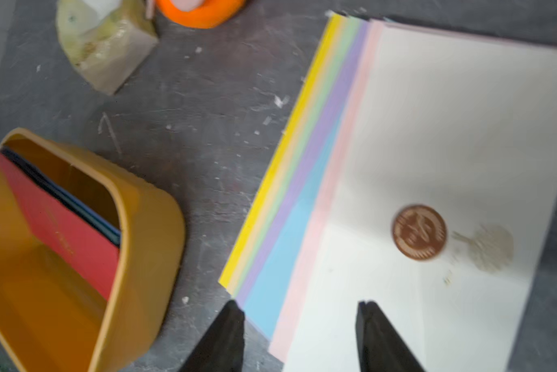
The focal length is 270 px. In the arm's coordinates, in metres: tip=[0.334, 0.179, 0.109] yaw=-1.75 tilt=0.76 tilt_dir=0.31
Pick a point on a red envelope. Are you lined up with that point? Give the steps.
Red envelope: at (59, 228)
Spot straight below the gripper: (366, 266)
Error right in the image ≈ -0.266 m
Error up in the image ≈ 0.017 m
Image right, in the arm's axes = (cos(yaw), sin(yaw)) = (cos(-1.75), sin(-1.75)) = (-0.178, -0.984)
Image up, in the arm's axes = (-sin(yaw), cos(yaw)) = (0.984, -0.178)
Move = error right × image right + error up × image up = -0.266 × (-0.178, -0.984) + 0.017 × (0.984, -0.178) = (0.064, 0.259) m
Target = tip + move = (0.334, 0.179) + (0.064, 0.259) = (0.398, 0.438) m
Distance to move = √(0.064² + 0.259²) = 0.267 m
Lined up (within 0.02 m)? 0.267 ≥ 0.02, so no
